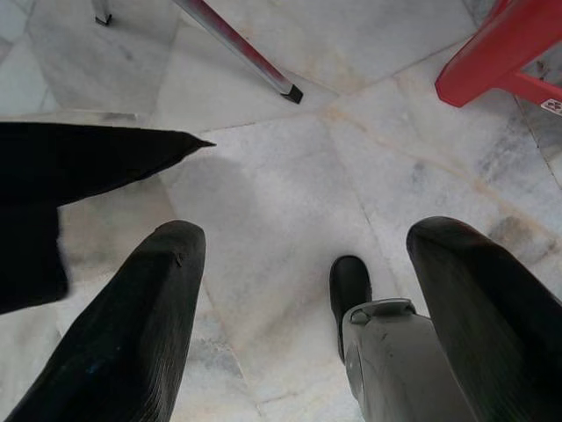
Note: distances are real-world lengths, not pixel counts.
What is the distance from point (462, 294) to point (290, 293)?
57.7 cm

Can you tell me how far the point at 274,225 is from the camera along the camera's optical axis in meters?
0.643

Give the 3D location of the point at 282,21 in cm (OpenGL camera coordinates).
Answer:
(-1.0, 35.0, -65.2)

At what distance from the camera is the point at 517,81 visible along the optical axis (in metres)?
0.495

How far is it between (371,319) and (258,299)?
0.321m

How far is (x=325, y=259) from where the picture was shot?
2.077 feet

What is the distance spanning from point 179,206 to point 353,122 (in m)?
0.349

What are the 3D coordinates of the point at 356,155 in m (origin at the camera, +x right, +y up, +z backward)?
(0.122, 0.102, -0.633)

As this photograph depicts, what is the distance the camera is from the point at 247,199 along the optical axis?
649mm

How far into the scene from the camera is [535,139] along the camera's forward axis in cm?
60.8

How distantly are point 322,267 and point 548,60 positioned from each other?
1.703ft

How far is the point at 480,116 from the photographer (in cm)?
61.7

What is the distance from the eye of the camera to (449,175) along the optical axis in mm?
619

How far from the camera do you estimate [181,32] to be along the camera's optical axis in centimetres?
66.8

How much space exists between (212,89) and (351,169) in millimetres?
294

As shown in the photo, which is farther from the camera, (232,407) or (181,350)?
(232,407)

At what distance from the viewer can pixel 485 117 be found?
0.616 meters

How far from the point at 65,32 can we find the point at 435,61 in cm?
70.5

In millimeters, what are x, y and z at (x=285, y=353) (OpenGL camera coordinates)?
(-4, -249, -635)

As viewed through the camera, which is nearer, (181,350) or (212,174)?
(181,350)

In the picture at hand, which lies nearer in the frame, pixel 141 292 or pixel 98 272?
pixel 141 292
